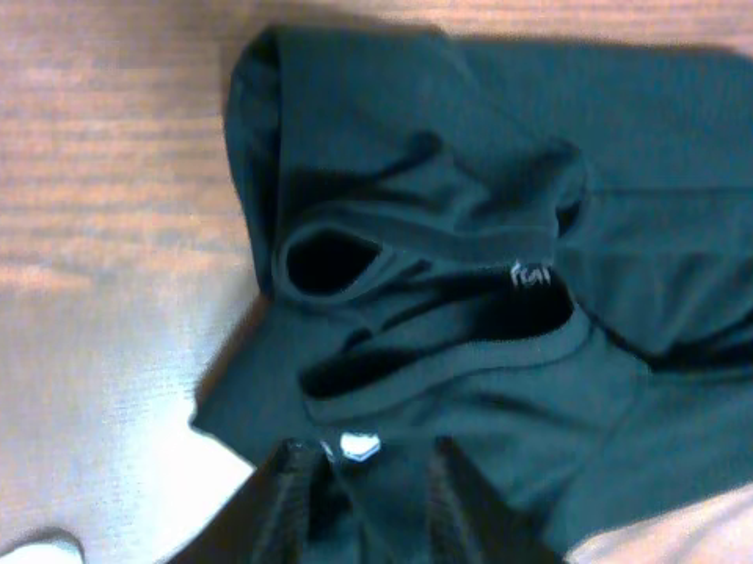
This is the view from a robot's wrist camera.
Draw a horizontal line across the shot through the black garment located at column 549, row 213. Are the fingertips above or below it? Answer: below
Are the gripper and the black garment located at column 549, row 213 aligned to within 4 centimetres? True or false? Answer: false
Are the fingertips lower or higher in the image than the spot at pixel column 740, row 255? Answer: lower
